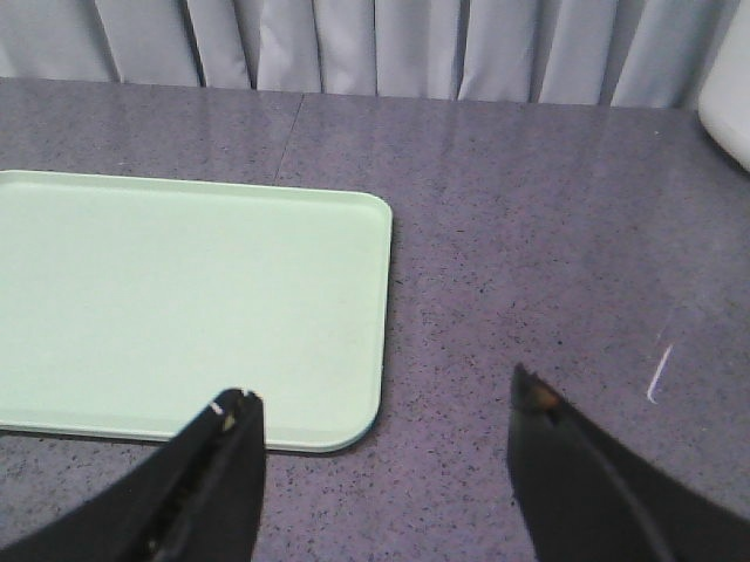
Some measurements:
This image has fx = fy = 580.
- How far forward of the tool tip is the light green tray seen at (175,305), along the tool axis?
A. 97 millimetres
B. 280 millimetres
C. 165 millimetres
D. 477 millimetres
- B. 280 millimetres
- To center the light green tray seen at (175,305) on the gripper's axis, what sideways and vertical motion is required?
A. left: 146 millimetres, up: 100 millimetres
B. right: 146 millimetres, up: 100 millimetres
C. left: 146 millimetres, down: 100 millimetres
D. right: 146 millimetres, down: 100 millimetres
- C. left: 146 millimetres, down: 100 millimetres
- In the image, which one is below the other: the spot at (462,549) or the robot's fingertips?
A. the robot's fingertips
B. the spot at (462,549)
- B. the spot at (462,549)
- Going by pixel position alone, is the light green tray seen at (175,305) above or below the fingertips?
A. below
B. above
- B. above
